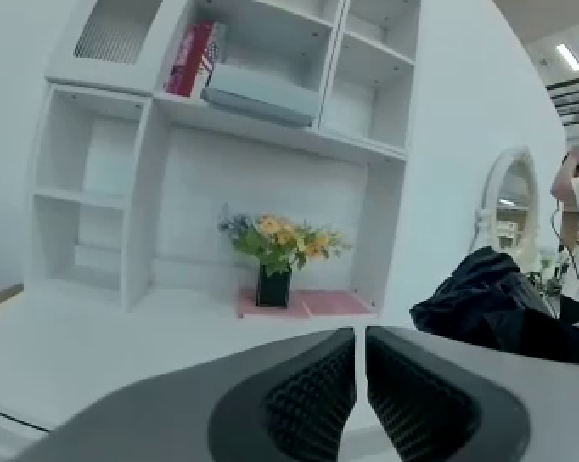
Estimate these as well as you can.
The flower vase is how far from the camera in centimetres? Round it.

I'd estimate 65 cm.

